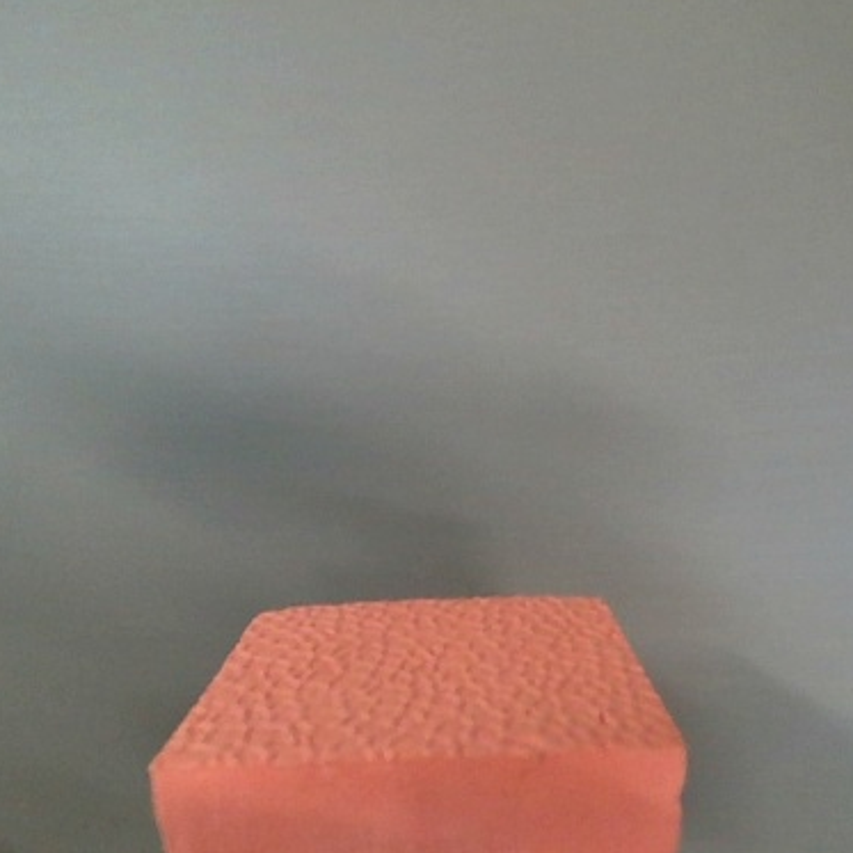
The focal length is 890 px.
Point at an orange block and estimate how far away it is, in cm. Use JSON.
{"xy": [419, 796], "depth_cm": 10.0}
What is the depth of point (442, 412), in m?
0.22
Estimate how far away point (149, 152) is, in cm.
23.4
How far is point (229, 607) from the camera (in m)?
0.23
